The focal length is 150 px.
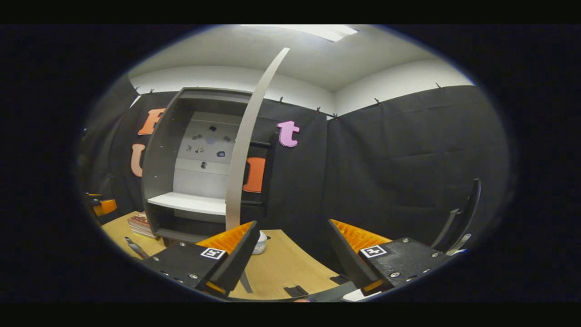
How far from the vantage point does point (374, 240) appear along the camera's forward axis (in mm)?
86

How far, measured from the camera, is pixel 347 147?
42.62 inches

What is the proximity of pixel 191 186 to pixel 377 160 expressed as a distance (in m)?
1.167

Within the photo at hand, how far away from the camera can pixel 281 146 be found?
44.50 inches

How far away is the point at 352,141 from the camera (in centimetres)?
104.9

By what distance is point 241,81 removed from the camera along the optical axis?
4.446 ft

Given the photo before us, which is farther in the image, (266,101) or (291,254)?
(266,101)

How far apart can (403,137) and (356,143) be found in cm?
39.6

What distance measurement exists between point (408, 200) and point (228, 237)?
84.4 cm

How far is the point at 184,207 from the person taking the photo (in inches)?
17.60

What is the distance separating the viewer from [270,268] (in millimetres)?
386

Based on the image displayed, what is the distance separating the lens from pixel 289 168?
3.690 ft

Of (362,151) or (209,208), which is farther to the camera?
(362,151)

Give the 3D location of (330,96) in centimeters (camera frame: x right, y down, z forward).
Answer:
(75.7, -155.7, 240.1)

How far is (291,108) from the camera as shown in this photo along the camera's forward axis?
1.226 m

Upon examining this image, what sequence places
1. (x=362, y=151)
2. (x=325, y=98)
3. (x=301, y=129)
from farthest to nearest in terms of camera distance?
(x=325, y=98)
(x=301, y=129)
(x=362, y=151)

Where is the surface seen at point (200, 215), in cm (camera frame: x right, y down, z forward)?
(-56.9, 34.6, 71.8)

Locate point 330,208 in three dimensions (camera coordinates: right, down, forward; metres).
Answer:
(0.311, 0.375, 1.071)

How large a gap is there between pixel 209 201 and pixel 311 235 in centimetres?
88.0

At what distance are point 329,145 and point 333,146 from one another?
6.9cm

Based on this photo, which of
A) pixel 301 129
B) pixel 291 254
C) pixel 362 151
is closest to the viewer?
pixel 291 254

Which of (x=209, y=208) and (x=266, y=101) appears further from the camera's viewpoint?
(x=266, y=101)

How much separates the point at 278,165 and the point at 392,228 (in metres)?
0.937
